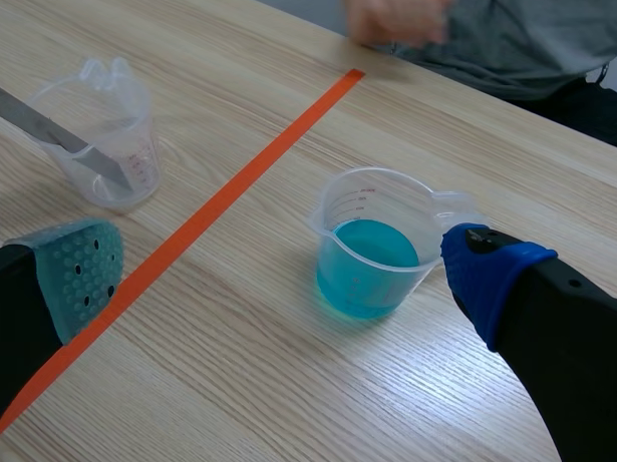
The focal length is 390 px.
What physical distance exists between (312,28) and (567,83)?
515 millimetres

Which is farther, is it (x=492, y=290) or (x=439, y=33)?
(x=439, y=33)

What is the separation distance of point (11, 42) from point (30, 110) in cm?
31.7

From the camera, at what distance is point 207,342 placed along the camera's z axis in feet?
0.96

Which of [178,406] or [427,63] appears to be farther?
[427,63]

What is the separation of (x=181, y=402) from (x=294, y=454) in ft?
0.28

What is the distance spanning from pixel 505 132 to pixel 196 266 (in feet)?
1.24

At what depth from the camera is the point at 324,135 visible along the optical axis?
43.0 centimetres

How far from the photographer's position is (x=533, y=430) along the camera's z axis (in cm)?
27.3

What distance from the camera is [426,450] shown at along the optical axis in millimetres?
262

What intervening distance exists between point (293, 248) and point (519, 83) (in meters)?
0.61

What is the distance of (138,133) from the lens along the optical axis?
0.30 metres

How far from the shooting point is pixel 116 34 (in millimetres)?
512

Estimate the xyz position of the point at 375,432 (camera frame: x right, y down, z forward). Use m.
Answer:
(0.046, 0.138, 0.267)

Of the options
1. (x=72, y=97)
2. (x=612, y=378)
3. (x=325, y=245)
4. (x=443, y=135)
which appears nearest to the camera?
(x=612, y=378)

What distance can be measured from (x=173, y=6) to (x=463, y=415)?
0.62 m

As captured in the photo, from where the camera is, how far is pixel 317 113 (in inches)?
17.74

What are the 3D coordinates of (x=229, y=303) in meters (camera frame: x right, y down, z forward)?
(-0.063, 0.057, 0.313)

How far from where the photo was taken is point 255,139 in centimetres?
42.0

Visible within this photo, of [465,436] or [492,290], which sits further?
[465,436]

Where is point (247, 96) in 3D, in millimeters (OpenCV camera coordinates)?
(-71, -157, 459)

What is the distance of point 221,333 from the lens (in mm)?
299

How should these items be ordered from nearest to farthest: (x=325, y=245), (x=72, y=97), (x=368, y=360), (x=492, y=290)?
(x=492, y=290) → (x=325, y=245) → (x=368, y=360) → (x=72, y=97)
